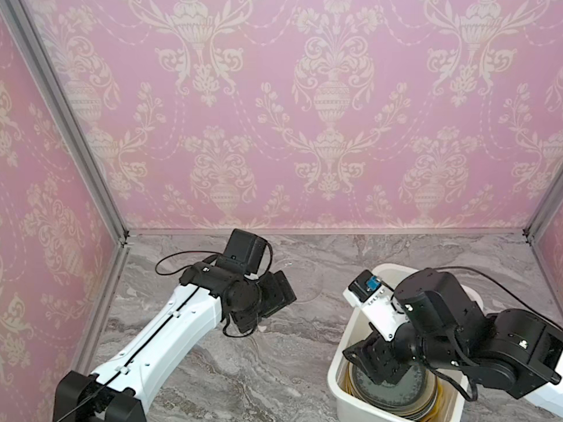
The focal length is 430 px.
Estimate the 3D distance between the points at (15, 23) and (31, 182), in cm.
29.3
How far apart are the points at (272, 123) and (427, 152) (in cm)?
38.7
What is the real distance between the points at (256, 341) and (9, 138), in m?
0.64
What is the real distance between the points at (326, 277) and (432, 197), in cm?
37.1
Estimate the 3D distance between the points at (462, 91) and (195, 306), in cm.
76.8
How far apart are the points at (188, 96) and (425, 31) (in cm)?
51.5
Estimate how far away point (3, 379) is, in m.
0.80
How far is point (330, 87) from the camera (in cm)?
93.9
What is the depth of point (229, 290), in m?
0.61
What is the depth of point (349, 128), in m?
1.01
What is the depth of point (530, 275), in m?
1.15
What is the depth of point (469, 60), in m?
0.90
